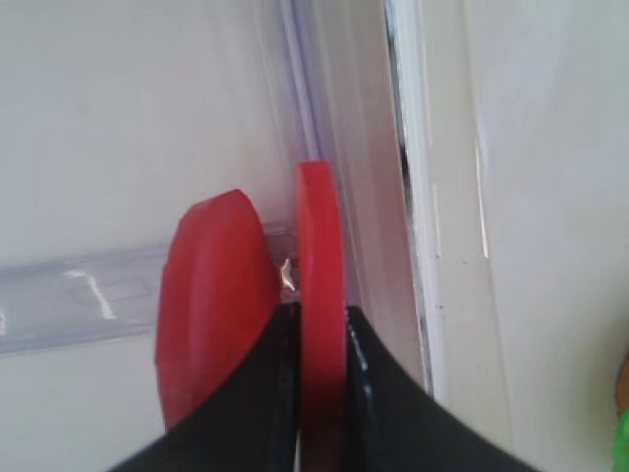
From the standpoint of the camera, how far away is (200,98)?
15.2cm

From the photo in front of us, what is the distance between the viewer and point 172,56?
148 millimetres

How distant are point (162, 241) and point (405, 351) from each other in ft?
0.32

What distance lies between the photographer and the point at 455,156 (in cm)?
15.5

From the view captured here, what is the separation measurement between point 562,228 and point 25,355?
0.674 ft

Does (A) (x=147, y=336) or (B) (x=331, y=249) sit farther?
(A) (x=147, y=336)

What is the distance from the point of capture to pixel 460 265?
0.17m

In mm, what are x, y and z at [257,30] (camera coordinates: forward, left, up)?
(144, 17, 54)

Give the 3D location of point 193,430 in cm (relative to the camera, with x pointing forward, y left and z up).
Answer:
(6.8, 1.7, -3.0)

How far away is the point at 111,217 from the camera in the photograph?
16.8 centimetres

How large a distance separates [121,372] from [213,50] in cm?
13.0

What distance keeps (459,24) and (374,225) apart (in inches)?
2.64

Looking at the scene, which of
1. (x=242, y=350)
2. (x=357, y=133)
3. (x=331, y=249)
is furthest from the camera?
(x=357, y=133)

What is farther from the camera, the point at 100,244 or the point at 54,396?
the point at 54,396

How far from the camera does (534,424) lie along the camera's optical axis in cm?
19.3

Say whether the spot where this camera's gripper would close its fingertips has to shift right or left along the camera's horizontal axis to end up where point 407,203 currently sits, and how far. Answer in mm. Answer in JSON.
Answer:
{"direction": "right", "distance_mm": 30}

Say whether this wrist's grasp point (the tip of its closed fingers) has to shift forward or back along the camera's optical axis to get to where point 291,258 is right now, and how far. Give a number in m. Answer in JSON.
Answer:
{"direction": "forward", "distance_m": 0.045}

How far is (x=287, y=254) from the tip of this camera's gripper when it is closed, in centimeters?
4.8

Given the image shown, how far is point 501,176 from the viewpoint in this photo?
15.6cm

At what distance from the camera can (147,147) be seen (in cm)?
15.9

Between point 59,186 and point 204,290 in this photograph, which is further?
point 59,186

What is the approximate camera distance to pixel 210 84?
0.492ft

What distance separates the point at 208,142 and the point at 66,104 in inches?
1.82

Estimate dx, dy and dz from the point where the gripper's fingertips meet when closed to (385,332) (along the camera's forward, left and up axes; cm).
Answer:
(5.9, -2.5, -1.6)

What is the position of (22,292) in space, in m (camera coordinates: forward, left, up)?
(0.181, 0.109, -0.029)

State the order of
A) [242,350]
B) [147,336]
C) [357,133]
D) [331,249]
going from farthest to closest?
[147,336] → [357,133] → [242,350] → [331,249]
